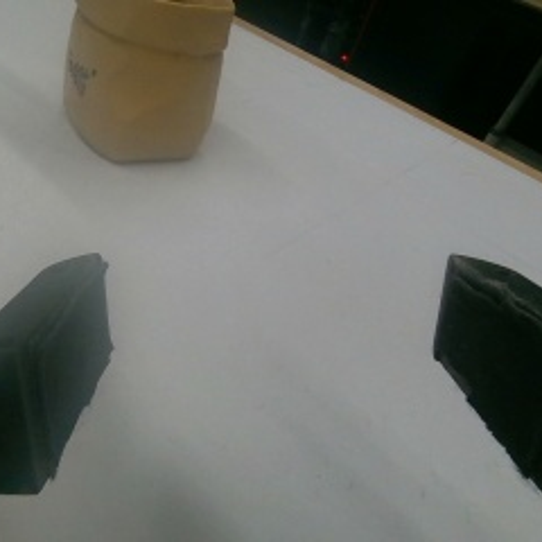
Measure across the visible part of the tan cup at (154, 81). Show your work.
Physical size ≈ 7.3 cm
Edges: (66, 81), (217, 81)
Size in pixels = 217 − 66 = 151 px
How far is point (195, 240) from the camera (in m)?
0.214
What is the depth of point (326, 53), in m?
1.938
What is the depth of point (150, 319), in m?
0.173
